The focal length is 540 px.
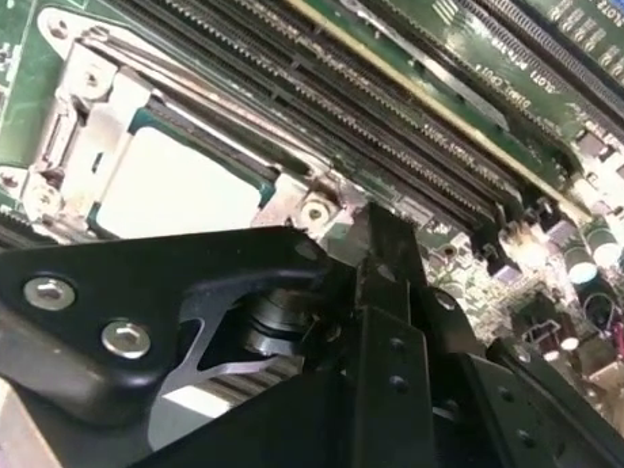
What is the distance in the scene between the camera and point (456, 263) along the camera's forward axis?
17.6cm

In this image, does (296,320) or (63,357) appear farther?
(296,320)

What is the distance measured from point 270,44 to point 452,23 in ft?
0.147

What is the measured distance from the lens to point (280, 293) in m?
0.108

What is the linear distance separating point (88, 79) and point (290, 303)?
84mm

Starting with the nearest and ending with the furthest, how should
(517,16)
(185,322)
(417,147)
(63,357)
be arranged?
1. (63,357)
2. (185,322)
3. (517,16)
4. (417,147)

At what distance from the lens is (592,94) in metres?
0.127

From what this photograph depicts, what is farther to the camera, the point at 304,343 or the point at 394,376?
the point at 304,343

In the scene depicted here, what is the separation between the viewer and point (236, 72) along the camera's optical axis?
0.466 ft

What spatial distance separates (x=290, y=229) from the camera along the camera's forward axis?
120 millimetres

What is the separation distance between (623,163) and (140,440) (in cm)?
14.1

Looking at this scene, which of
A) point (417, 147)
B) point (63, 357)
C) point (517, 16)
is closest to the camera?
point (63, 357)

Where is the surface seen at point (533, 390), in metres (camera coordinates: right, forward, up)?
(0.044, 0.103, -0.031)

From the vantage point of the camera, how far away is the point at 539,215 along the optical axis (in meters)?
0.143

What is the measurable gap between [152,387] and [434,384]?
55 millimetres

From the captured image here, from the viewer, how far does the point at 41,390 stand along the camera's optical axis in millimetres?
70

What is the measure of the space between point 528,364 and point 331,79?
0.084 metres

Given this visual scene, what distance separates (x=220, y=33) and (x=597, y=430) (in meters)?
0.123

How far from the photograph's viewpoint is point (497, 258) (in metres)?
0.152

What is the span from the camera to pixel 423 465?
2.63 inches

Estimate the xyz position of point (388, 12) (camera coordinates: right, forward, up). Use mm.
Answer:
(19, 130, 53)

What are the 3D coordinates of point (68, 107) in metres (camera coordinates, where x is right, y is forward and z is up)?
(-0.066, 0.152, 0.034)

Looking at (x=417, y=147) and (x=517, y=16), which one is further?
(x=417, y=147)
